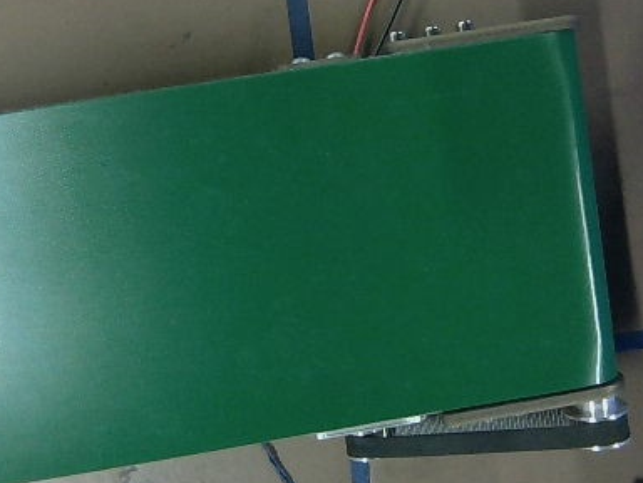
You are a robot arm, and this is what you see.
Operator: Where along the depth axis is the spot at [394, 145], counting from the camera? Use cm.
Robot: 31.5 centimeters
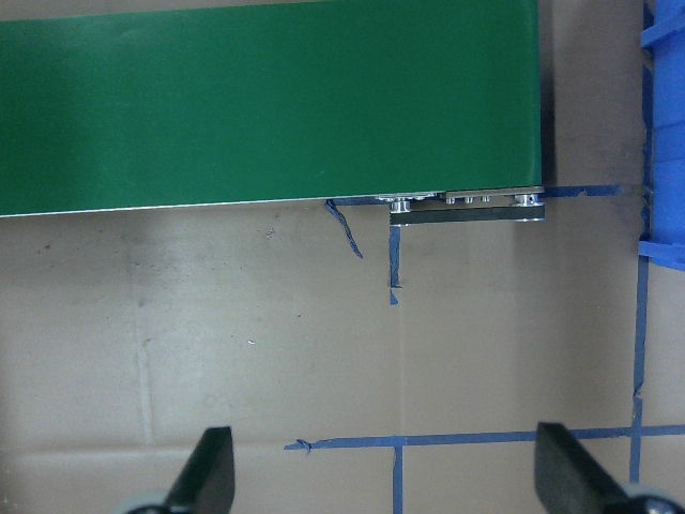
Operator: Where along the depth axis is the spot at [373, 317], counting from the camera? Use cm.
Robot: 48.0 centimeters
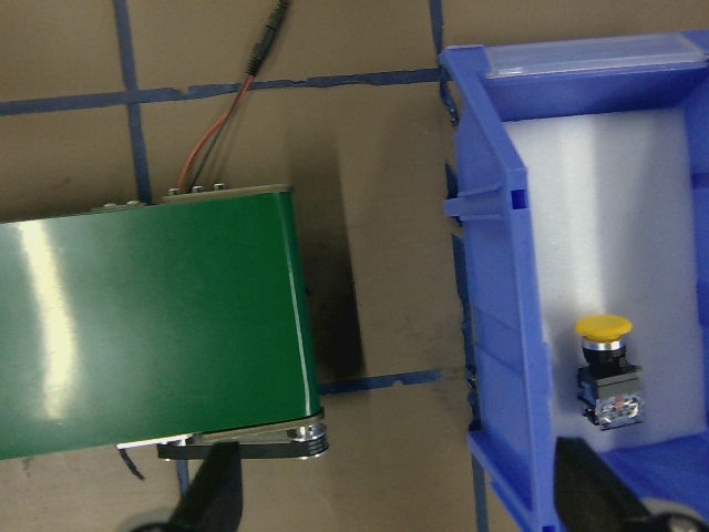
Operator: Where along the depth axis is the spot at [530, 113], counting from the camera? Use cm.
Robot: 37.5 centimeters
